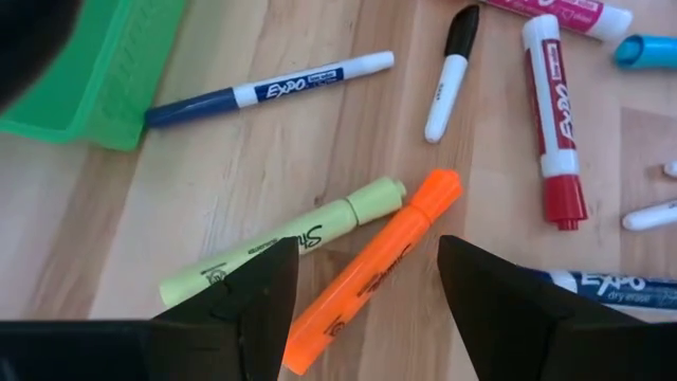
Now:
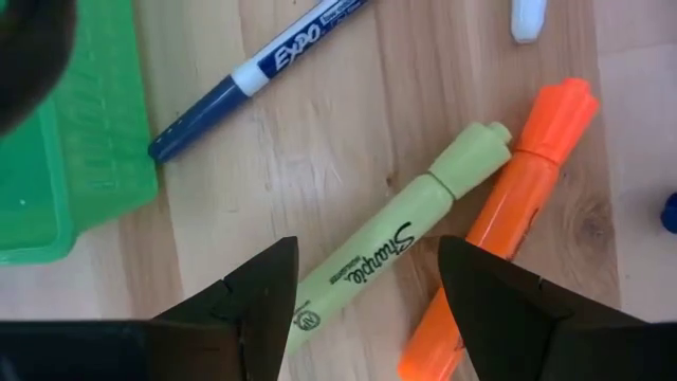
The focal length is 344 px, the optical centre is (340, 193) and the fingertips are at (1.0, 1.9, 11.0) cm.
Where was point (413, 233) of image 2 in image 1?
[321, 235]
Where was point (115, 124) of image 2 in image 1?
[135, 82]
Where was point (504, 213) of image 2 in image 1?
[387, 240]
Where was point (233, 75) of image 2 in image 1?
[234, 88]
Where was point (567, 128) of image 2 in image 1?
[440, 199]
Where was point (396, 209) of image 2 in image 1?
[315, 217]
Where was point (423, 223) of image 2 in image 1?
[330, 232]
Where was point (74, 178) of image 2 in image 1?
[98, 99]
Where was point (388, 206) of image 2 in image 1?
[310, 213]
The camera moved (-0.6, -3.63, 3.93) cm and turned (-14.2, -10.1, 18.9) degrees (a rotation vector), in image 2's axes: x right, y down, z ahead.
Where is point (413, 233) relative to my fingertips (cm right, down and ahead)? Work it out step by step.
Match in image 1: (321, 235)
Lens distortion: small
With the camera's turn undone = (321, 235) rotated by (14.2, 10.1, -18.9) degrees = (382, 144)
Parallax in y = 144 − 233 = -89 px
Pixels from centre = 144 − 193 = -49 px
Depth = (focal length × move down − pixels from centre × move ahead) ÷ parallax = (344 × (-3.63) − (-49) × 3.93) ÷ (-89) = (-1248.72 − (-192.57)) ÷ (-89) = -1056.15 ÷ (-89) = 11.9 cm
Right of the camera = (x − centre x) × depth ÷ focal length = (413 − 340) × 11.9 ÷ 344 = 2.5 cm
Down from the camera = (y − centre y) × depth ÷ focal length = (233 − 193) × 11.9 ÷ 344 = 1.4 cm
From the fingertips = (right, down, depth) − fingertips = (2.5, 1.4, 11.9) − (1.0, 1.9, 11.0) = (1.5, -0.5, 0.9) cm
Between the fingers? maybe
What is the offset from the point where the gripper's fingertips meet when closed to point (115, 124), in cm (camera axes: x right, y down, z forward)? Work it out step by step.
Match in image 1: (135, 82)
Lens distortion: small
With the camera's turn undone = (135, 82) rotated by (14.2, 10.1, -18.9) degrees = (158, 62)
Parallax in y = 62 − 124 = -62 px
Pixels from centre = 62 − 193 = -131 px
Depth = (focal length × move down − pixels from centre × move ahead) ÷ parallax = (344 × (-3.63) − (-131) × 3.93) ÷ (-62) = (-1248.72 − (-514.83)) ÷ (-62) = -733.89 ÷ (-62) = 11.8 cm
Right of the camera = (x − centre x) × depth ÷ focal length = (115 − 340) × 11.8 ÷ 344 = -7.7 cm
Down from the camera = (y − centre y) × depth ÷ focal length = (124 − 193) × 11.8 ÷ 344 = -2.4 cm
From the fingertips = (right, down, depth) − fingertips = (-7.7, -2.4, 11.8) − (1.0, 1.9, 11.0) = (-8.7, -4.3, 0.8) cm
Between the fingers? no
